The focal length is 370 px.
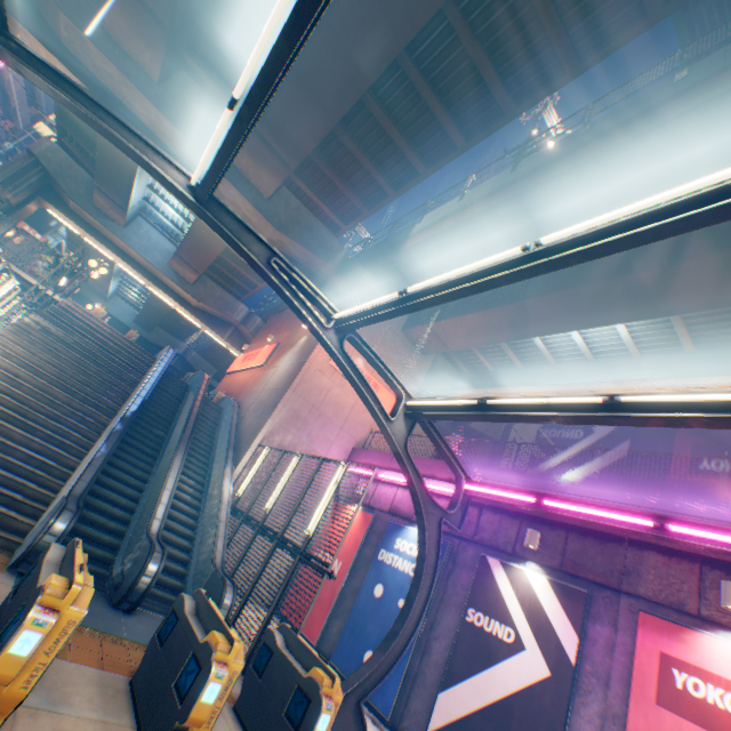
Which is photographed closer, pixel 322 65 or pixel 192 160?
pixel 322 65

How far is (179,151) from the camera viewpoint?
15148 mm

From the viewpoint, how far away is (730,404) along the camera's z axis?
188 inches

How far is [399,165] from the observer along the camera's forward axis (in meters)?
14.0

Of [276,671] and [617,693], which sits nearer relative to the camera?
[276,671]

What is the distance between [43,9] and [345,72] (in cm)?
1168

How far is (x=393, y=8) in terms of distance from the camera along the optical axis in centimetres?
891

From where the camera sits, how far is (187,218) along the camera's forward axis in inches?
920

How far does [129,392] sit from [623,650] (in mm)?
15698

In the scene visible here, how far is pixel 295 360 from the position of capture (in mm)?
17531

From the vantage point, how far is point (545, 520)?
931cm

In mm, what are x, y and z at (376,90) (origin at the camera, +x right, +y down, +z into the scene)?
(361, -9148, 12172)

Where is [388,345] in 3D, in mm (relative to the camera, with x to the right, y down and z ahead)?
(1240, -1059, 19359)

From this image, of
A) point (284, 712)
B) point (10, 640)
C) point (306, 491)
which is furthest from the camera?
point (306, 491)

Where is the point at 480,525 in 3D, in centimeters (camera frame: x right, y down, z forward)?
(327, 457, 1041)

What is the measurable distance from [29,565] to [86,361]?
8081mm

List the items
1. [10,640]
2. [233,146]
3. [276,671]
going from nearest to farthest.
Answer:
[10,640]
[233,146]
[276,671]

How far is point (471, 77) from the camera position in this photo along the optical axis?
10688 mm

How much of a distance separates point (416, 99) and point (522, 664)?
51.3ft

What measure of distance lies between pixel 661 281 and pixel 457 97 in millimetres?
8530

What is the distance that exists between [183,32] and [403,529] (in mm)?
18503

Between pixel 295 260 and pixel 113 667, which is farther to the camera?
pixel 295 260

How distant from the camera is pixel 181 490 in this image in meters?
12.5
